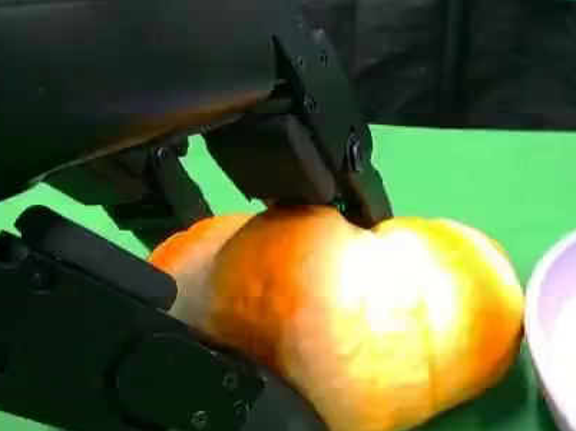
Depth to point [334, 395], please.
About 11.0 cm

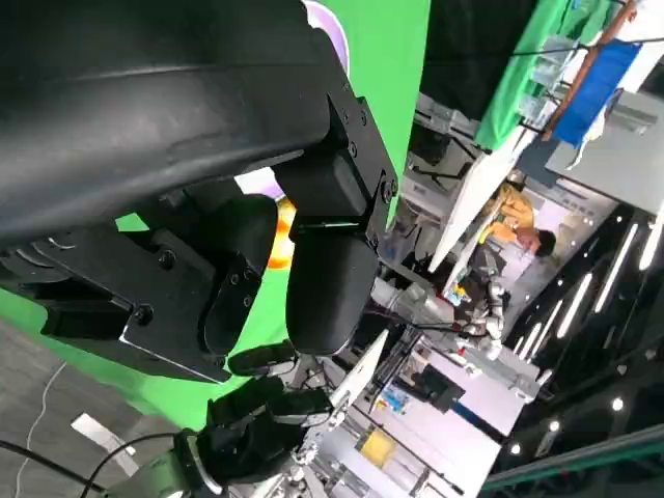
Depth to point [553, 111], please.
About 102.1 cm

